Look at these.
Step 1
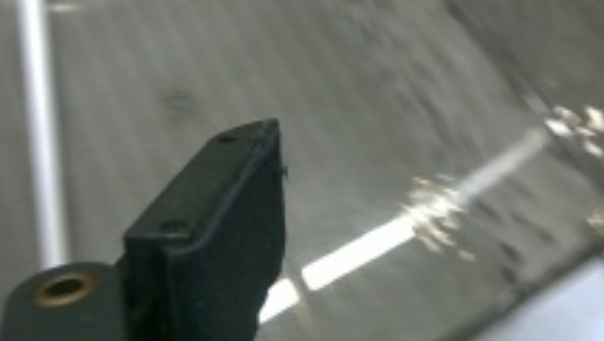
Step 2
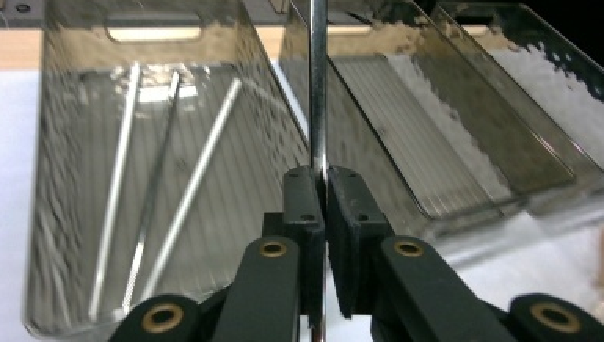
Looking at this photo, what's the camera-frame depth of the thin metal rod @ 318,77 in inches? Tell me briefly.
About 4.1 in.
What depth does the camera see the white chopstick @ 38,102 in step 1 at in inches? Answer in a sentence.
The camera is 9.4 in from the white chopstick @ 38,102 in step 1.
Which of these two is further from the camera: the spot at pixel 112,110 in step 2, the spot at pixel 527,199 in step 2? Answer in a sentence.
The spot at pixel 112,110 in step 2 is the farther one.
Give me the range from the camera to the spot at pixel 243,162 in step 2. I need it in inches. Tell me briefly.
Its depth is about 11.6 in.
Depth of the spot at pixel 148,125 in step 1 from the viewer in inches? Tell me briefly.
Depth: 9.4 in.
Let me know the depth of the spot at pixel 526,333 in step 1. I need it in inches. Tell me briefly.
7.9 in from the camera.
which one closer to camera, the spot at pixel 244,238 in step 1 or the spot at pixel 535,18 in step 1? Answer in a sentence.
The nearer one is the spot at pixel 244,238 in step 1.
